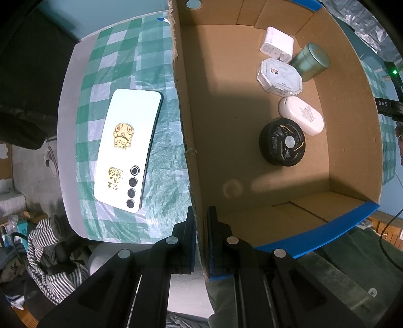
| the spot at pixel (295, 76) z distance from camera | 15.6 centimeters |
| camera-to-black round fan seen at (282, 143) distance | 15.8 centimeters |
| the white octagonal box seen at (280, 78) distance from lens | 15.7 centimeters |
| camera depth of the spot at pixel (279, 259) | 6.0 centimeters |
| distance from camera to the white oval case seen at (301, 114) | 15.6 centimeters |
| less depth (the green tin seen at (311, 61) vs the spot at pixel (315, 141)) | The green tin seen at (311, 61) |
